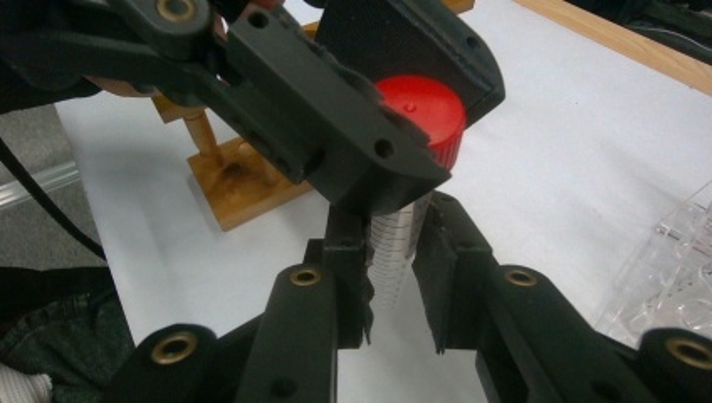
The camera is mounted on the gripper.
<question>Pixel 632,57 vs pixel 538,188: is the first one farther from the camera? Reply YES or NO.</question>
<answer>YES</answer>
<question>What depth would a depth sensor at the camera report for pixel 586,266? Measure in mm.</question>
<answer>235 millimetres</answer>
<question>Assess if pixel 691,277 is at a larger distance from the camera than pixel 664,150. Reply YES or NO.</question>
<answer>NO</answer>
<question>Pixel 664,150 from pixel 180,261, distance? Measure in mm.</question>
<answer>381 millimetres</answer>
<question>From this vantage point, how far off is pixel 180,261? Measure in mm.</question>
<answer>237 millimetres</answer>
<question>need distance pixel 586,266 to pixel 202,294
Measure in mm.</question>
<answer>245 millimetres</answer>
